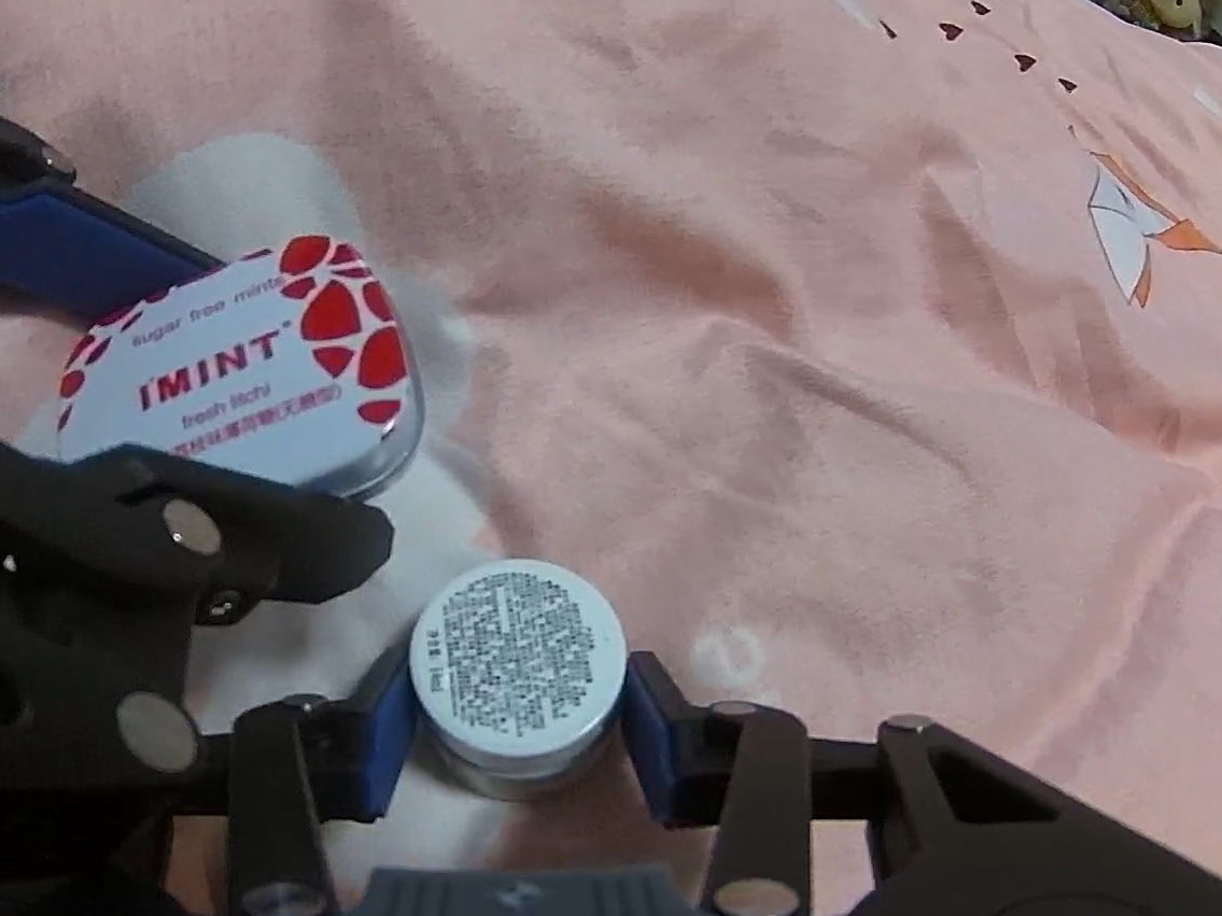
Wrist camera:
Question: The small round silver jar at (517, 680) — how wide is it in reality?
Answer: 0.034 metres

